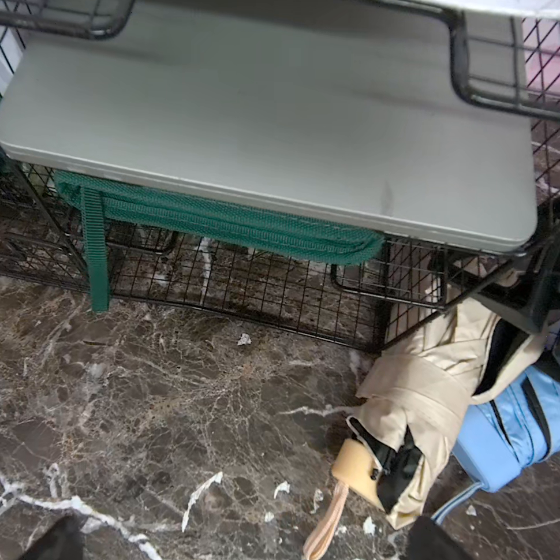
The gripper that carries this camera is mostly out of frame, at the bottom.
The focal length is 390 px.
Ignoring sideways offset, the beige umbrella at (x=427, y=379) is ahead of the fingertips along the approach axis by 12.8 cm.
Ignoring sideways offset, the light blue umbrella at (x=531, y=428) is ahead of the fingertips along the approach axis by 12.9 cm.
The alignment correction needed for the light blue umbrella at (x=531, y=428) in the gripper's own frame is 18.5 cm to the right and 8.5 cm down.
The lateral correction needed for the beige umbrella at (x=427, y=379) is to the right.
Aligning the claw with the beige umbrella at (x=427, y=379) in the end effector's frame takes 11.0 cm to the right and 4.8 cm down.
